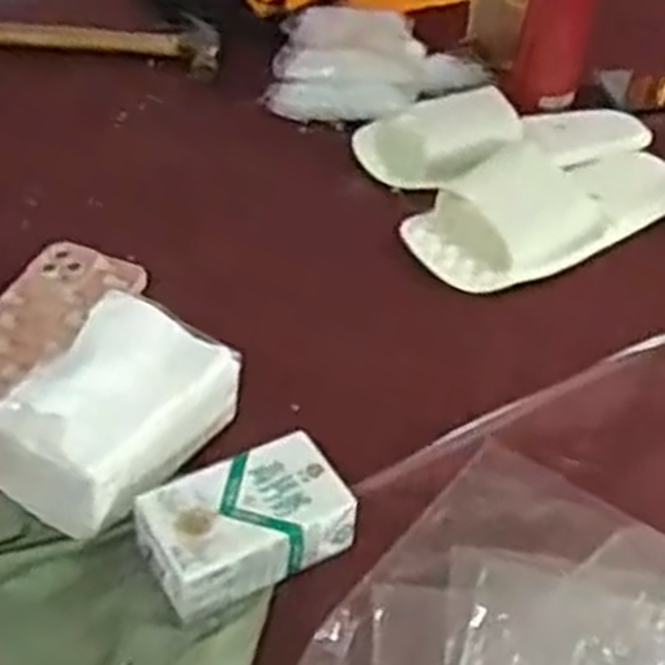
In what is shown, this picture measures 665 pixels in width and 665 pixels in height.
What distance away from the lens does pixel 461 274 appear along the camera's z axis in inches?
31.81

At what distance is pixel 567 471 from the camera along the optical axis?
2.211 ft

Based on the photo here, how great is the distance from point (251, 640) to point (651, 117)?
63.4 centimetres

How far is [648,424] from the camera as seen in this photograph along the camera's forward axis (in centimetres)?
70.9

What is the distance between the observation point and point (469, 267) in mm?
811

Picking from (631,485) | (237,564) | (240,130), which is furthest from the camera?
(240,130)

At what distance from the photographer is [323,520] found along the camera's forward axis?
1.984ft

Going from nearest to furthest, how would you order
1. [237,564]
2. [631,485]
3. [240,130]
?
[237,564] < [631,485] < [240,130]

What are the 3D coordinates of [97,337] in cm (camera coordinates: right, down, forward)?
(-13.7, 0.2, 64.3)

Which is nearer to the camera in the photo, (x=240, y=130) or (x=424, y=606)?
(x=424, y=606)

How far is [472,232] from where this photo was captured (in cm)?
82.8

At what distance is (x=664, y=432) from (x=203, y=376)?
304 mm

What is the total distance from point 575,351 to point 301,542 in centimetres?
25.9

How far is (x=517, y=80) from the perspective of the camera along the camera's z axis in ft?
3.279

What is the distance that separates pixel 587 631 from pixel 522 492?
0.099m

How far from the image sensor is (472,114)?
915 mm

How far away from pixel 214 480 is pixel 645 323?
0.348m

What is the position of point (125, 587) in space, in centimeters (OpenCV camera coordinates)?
(-11.2, 13.9, 60.7)

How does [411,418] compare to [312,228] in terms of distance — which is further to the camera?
[312,228]

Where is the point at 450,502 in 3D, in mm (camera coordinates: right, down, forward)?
(71, 101, 645)

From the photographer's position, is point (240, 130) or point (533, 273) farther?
point (240, 130)

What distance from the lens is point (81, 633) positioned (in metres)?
0.596

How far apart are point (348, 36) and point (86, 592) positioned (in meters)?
0.578
